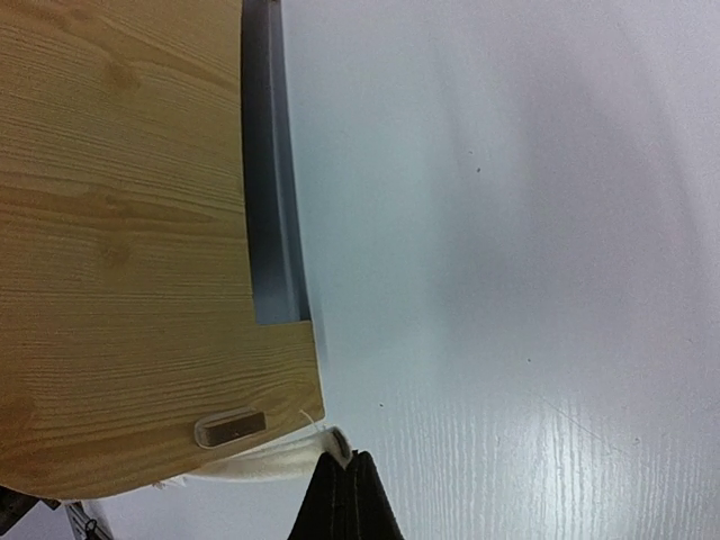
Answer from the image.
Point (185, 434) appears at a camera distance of 14.6 cm.
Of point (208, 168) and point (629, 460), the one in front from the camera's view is point (629, 460).
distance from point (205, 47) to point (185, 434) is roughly 20.8 cm
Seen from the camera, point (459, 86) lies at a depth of 18.6 cm.
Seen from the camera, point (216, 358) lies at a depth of 16.9 cm.
